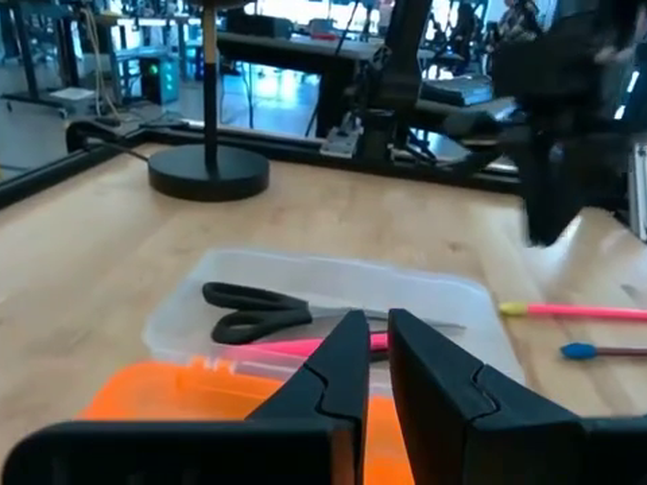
[request] distance from camera to the point at [123, 80], in centimeters? A rough figure will do.
[reply] 434 centimetres.
[request] Estimate depth: the point at [77, 206]. Give it in centimeters. A rough figure will do.
[reply] 48 centimetres.
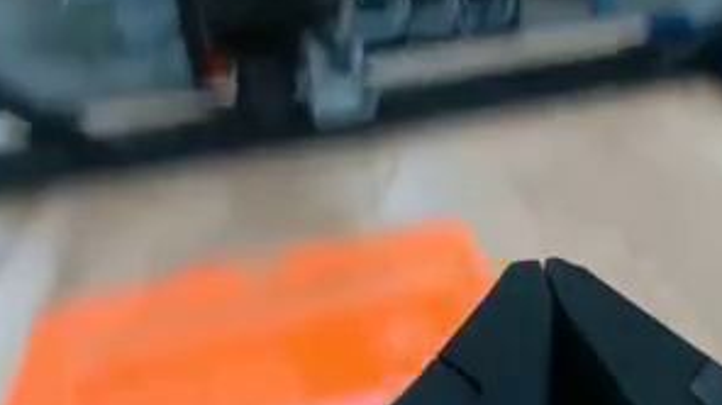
[request] distance from camera to the point at [213, 401], in centimeters? A rough figure will do.
[reply] 37 centimetres.
[request] Estimate depth: the point at [308, 315]. Give it in centimeters. A rough figure will do.
[reply] 42 centimetres.
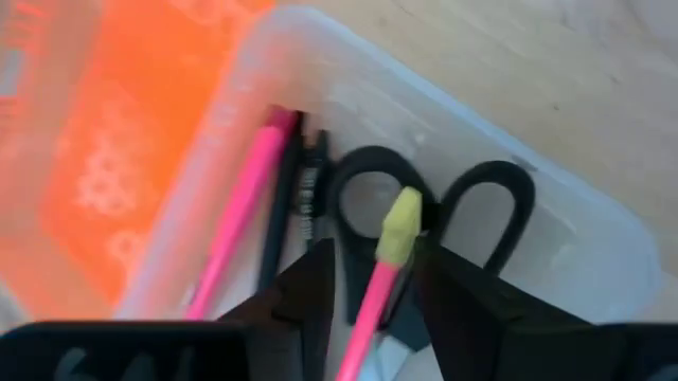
[request] distance from camera to the point at [439, 361], in centimeters? A rough figure will do.
[reply] 9 centimetres.
[request] Estimate depth: the point at [189, 47]. Give it in centimeters. A rough figure will do.
[reply] 16 centimetres.
